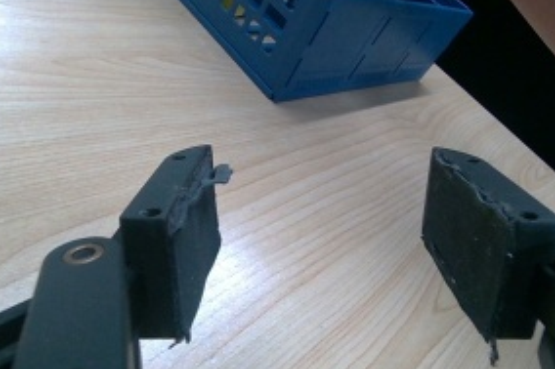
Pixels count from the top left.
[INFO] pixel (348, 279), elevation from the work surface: 0 inches
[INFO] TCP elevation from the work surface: 4 inches
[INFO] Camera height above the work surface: 6 inches
